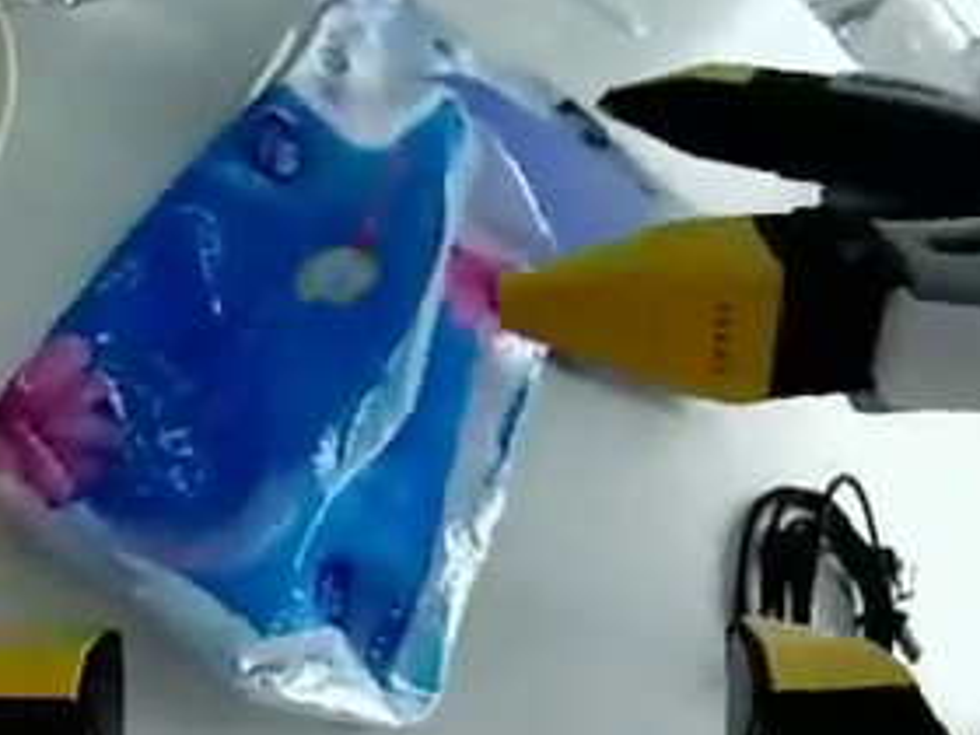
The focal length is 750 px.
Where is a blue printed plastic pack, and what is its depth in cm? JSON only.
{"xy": [267, 421], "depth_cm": 13.9}
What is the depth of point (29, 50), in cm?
18.1
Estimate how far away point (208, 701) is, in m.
0.131
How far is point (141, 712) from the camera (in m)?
0.123
